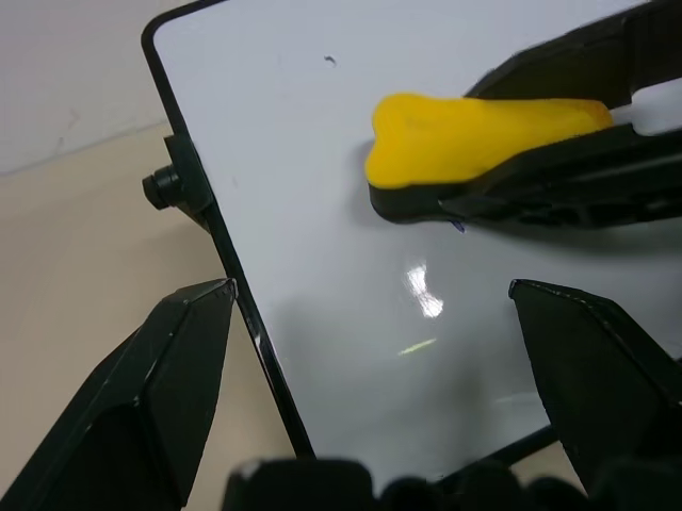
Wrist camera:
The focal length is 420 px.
### Please give distance of point column 622, row 67 from point column 463, row 418. Answer in mm.
I get 104 mm.

### Could you estimate how far point column 581, row 161 is from the camera? Answer in mm.
Point column 581, row 161 sits about 100 mm away.

### What's the distance from my viewpoint to point column 463, row 418? Answer in mm.
Roughly 111 mm from the viewpoint.

### distance camera point column 604, row 202
Answer in mm.
Looks like 103 mm.

